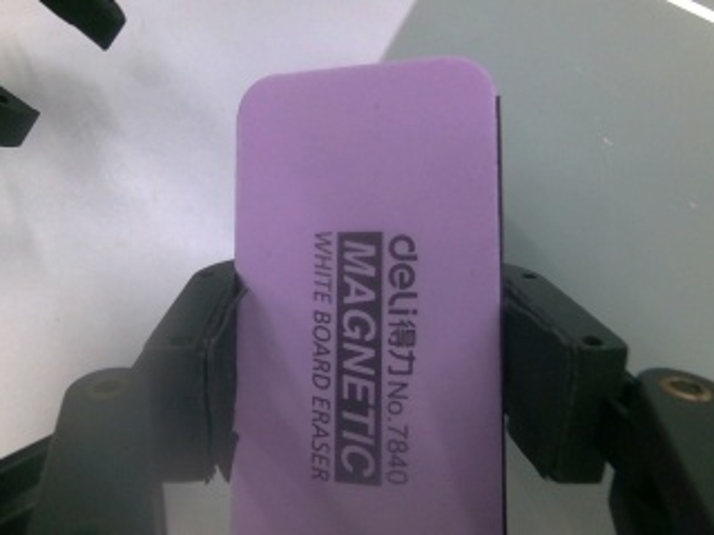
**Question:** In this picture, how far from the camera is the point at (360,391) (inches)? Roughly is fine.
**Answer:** 3

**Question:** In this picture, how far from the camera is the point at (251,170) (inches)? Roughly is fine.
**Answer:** 3

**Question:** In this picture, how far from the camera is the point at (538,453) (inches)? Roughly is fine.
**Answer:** 3

